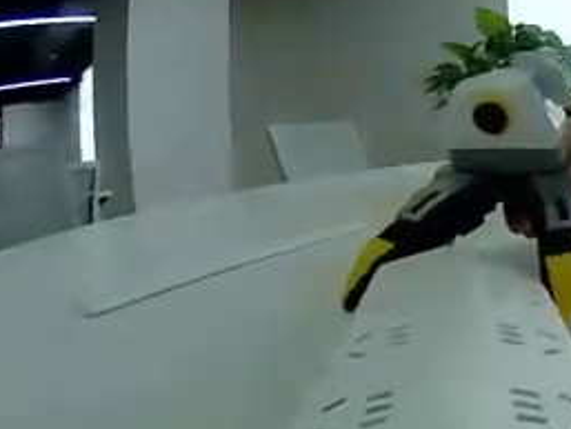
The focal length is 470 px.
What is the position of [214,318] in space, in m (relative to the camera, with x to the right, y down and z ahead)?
(-0.048, 0.065, 0.298)

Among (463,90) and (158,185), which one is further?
(158,185)

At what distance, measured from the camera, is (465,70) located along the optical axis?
90.9 cm

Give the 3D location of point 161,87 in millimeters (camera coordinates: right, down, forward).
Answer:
(-884, -842, 3051)

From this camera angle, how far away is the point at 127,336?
282 mm

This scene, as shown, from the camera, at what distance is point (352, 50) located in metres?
3.278

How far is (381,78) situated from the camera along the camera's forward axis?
10.184 ft

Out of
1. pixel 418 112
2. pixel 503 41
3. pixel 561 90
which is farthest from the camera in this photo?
pixel 418 112

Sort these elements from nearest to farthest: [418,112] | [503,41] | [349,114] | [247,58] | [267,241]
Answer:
[267,241], [503,41], [418,112], [349,114], [247,58]

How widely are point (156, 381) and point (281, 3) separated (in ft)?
13.397

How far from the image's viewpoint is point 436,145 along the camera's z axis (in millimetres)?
2841

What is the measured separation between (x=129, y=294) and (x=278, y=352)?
18.9 centimetres

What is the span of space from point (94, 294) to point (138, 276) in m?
0.051

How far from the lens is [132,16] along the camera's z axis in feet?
9.269

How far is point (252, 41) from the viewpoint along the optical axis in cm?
417.6

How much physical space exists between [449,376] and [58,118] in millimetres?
6494

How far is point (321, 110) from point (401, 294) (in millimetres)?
3484

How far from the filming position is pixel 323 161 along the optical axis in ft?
5.428

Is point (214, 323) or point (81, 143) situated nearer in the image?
point (214, 323)

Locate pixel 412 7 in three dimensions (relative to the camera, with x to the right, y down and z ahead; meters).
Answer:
(0.741, -1.384, 2.838)

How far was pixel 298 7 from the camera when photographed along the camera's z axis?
12.038ft

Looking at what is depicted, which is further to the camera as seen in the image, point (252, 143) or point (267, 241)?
point (252, 143)

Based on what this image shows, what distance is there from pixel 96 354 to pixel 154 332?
4.2 centimetres
